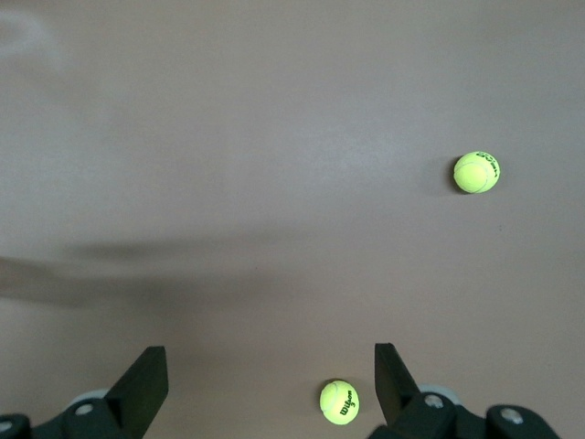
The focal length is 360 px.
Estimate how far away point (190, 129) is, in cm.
60.4
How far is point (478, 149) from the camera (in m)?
0.596
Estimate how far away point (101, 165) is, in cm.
61.3
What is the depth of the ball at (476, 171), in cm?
56.7
